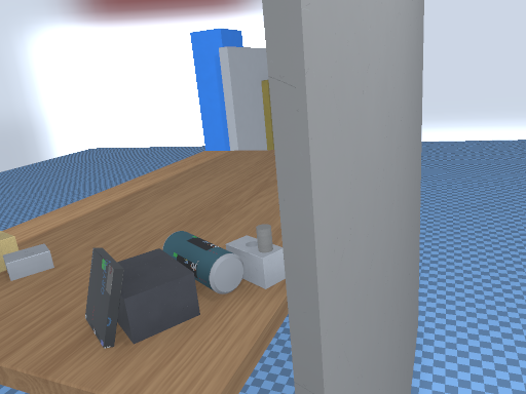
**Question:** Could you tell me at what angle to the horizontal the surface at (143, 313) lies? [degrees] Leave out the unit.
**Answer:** 90

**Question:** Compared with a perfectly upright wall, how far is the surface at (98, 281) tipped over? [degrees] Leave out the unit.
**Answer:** 18

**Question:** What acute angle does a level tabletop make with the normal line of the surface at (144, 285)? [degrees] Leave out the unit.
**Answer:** 88

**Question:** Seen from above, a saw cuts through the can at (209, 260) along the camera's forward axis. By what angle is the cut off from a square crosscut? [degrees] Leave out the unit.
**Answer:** 50

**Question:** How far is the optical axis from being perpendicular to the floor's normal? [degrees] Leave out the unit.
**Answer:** 17

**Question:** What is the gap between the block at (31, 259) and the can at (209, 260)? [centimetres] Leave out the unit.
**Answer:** 19

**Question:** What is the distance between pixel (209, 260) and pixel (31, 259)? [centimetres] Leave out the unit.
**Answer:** 31

